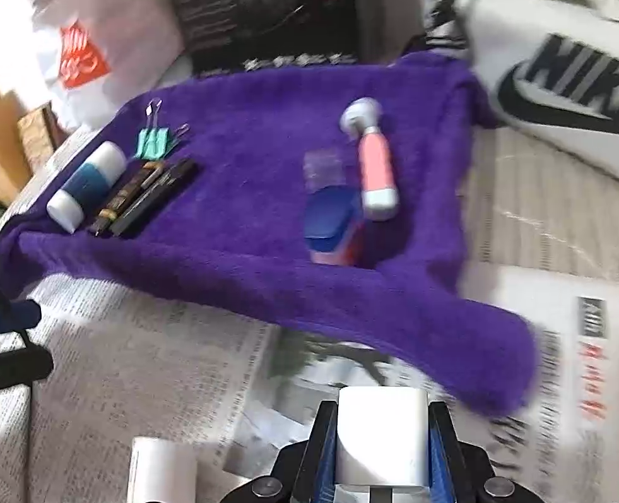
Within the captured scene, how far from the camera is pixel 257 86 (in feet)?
1.063

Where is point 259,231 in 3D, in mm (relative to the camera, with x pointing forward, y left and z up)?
(226, 29, 12)

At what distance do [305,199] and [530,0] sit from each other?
197mm

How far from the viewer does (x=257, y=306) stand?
0.577ft

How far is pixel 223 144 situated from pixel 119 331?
17.1cm

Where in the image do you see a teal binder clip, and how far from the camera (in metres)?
(154, 138), 0.320 metres

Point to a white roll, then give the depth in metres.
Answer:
(163,473), 0.121 metres

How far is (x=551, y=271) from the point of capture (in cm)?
16.8

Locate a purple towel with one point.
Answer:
(248,189)

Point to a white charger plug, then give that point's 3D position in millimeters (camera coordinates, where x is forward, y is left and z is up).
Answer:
(382,441), at (92, -18, -50)

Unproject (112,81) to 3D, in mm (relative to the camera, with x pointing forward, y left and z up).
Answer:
(385, 239, 206)

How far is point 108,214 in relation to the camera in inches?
10.57

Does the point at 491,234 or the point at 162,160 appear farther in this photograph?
the point at 162,160

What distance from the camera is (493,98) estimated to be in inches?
9.55

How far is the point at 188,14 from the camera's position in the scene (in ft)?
1.208

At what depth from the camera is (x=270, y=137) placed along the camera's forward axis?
0.297 m

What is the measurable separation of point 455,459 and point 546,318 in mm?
103

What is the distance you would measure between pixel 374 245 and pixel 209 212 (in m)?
0.115

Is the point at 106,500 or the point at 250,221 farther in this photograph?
the point at 250,221

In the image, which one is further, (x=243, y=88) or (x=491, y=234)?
(x=243, y=88)

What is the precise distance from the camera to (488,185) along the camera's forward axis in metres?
0.220
